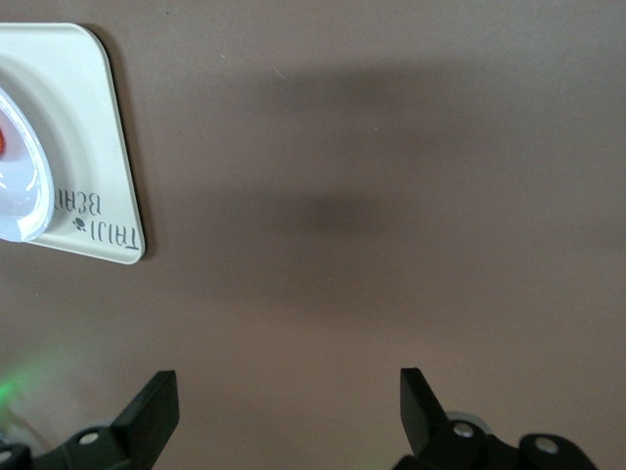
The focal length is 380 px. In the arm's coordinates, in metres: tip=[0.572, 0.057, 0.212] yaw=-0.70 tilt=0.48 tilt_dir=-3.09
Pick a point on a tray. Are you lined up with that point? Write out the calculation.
Tray: pixel (93, 147)
Where the gripper would land: (382, 208)
Error right in the image: about -0.329 m
Error up in the image: about 0.038 m
Image right, in the arm's axes = (cos(yaw), sin(yaw)) = (cos(-0.70), sin(-0.70)) = (0.765, -0.644)
Image up, in the arm's axes = (-sin(yaw), cos(yaw)) = (0.644, 0.765)
Move = error right * image right + error up * image up = -0.329 * (0.765, -0.644) + 0.038 * (0.644, 0.765) = (-0.227, 0.241) m
Target = tip + move = (0.572, 0.057) + (-0.227, 0.241) = (0.345, 0.298) m
Distance to move = sqrt((-0.227)^2 + 0.241^2) = 0.331 m
Lined up (within 0.02 m)? 0.331 >= 0.02, so no
